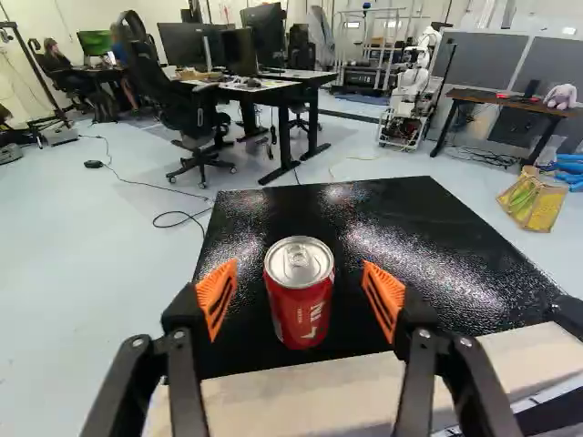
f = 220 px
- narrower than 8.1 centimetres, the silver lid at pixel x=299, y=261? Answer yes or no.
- Yes
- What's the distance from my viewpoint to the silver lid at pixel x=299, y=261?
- 16.7 centimetres
